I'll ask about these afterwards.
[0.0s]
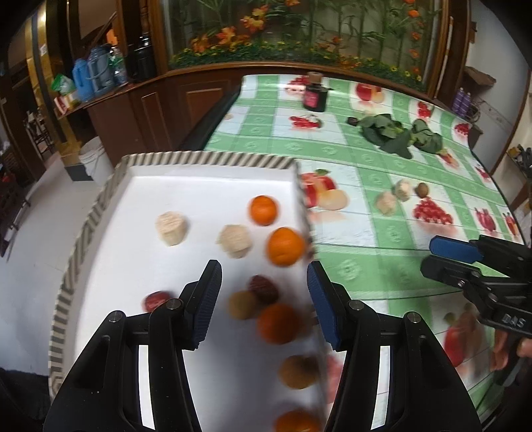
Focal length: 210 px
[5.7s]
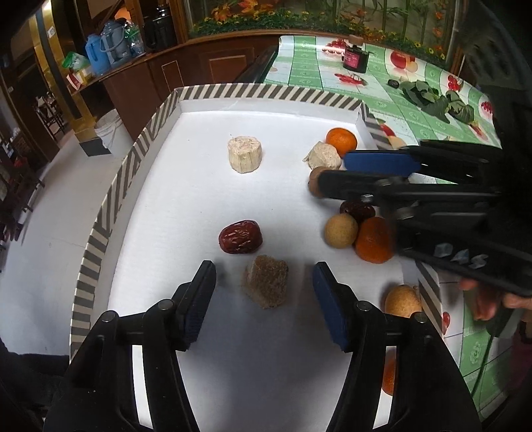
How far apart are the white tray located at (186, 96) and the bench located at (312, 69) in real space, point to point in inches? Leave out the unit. 11.5
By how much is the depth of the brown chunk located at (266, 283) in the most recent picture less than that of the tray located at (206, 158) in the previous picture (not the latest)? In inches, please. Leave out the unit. 4.8
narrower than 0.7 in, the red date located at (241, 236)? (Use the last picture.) no
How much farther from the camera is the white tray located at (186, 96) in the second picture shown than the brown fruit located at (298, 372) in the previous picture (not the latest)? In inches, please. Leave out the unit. 3.5
